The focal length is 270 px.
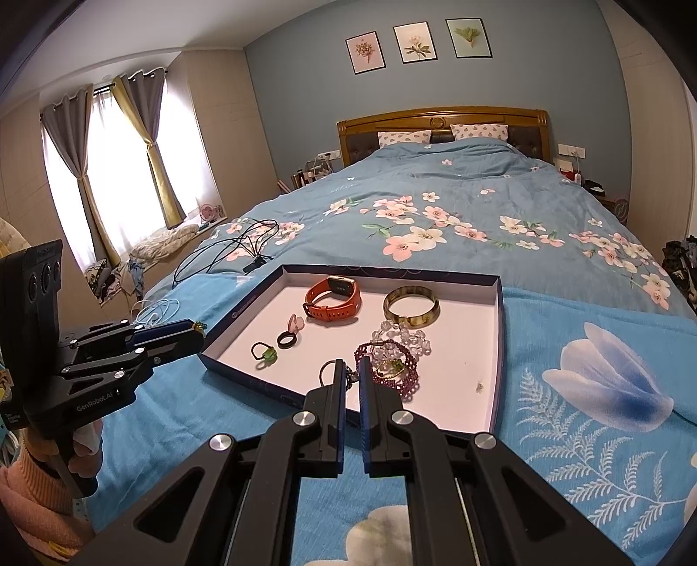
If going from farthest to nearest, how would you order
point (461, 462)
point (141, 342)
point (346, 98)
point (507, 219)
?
point (346, 98)
point (507, 219)
point (141, 342)
point (461, 462)

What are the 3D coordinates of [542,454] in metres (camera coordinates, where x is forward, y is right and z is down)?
(0.129, 0.137, 0.109)

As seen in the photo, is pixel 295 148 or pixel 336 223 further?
pixel 295 148

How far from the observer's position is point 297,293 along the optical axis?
0.371 meters

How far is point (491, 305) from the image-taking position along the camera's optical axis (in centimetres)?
26.7

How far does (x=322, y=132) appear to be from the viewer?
222.4cm

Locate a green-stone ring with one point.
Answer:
[264, 354]

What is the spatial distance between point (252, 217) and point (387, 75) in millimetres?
1741

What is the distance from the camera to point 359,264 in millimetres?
530

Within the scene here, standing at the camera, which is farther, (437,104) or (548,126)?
(437,104)

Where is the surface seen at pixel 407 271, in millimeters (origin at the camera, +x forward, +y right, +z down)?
(306, 67, -35)

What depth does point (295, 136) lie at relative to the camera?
2367 millimetres

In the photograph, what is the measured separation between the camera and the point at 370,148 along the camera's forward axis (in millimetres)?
2008

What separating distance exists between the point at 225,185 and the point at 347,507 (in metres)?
2.712

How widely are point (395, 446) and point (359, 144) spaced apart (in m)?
2.428

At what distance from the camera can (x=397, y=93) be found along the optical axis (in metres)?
1.712

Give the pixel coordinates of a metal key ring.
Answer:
[328, 370]

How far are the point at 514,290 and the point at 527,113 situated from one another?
6.786ft

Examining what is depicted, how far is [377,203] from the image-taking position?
0.759 meters
